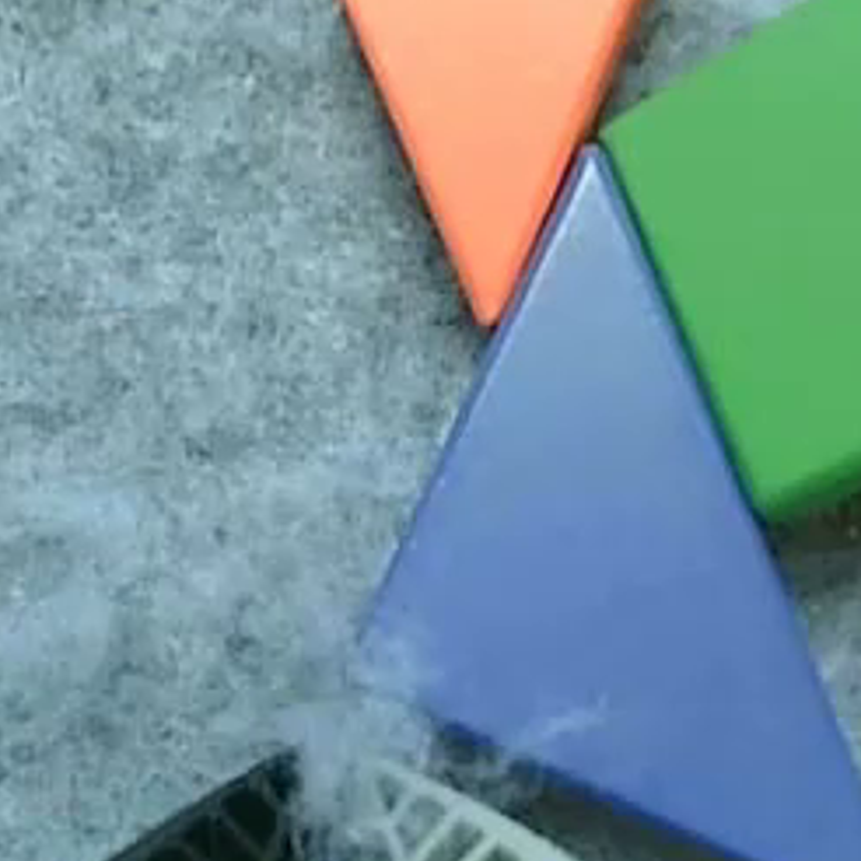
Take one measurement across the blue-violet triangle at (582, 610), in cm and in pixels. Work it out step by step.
Actual size ≈ 3.1 cm
Edge pixels: (390, 692), (761, 535)
Size in pixels = √((761 - 390)² + (692 - 535)²) = 403 px
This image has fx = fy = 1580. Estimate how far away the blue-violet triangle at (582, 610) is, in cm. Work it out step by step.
Depth = focal length × actual size / size in pixels = 1580 × 3.1 / 403 = 12.2 cm
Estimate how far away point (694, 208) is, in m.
0.122
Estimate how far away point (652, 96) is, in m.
0.133
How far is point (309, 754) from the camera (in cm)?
12.8
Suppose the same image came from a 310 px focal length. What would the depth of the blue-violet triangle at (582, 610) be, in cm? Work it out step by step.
Depth = focal length × actual size / size in pixels = 310 × 3.1 / 403 = 2.4 cm
